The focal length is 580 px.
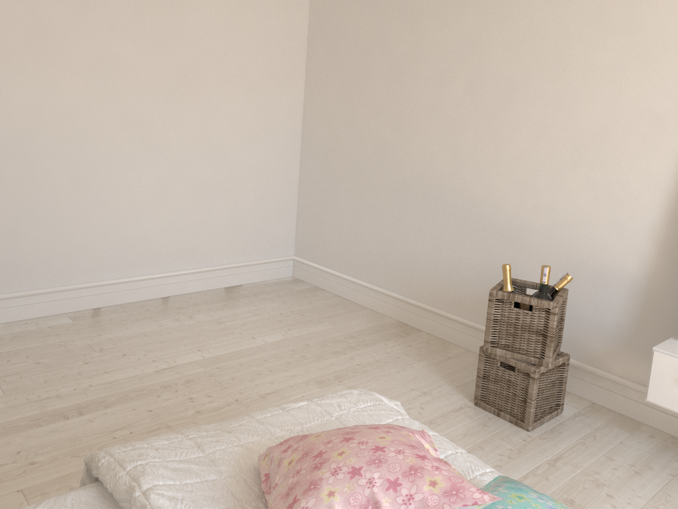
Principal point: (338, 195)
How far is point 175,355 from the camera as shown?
2.84 metres

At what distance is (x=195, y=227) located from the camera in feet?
12.4

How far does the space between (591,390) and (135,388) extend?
2.03 m

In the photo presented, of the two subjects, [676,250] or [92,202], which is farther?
[92,202]

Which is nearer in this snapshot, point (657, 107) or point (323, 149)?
point (657, 107)

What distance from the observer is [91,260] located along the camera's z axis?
11.0ft

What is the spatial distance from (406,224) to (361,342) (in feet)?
2.48

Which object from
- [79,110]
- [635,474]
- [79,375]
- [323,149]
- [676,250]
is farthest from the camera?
[323,149]

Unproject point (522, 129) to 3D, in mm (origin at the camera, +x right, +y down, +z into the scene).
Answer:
(908, -327, 2897)

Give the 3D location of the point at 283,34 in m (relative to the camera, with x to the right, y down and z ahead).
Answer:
(-0.38, -1.10, 3.99)

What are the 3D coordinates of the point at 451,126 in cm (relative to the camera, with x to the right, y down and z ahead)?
(62, -38, 322)

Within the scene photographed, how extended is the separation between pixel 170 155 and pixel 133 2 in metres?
0.90

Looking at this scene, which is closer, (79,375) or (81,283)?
(79,375)

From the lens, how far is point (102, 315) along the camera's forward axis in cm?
329

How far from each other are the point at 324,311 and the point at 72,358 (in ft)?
4.81

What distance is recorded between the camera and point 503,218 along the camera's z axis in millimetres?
2994

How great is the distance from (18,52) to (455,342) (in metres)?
2.75

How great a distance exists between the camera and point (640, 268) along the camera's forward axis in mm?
2498

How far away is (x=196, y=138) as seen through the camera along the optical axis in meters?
3.68

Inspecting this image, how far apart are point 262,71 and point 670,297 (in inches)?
107

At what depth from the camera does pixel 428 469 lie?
0.91 meters

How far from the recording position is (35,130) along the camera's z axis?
306cm

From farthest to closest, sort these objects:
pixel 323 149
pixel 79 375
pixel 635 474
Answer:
pixel 323 149 > pixel 79 375 > pixel 635 474
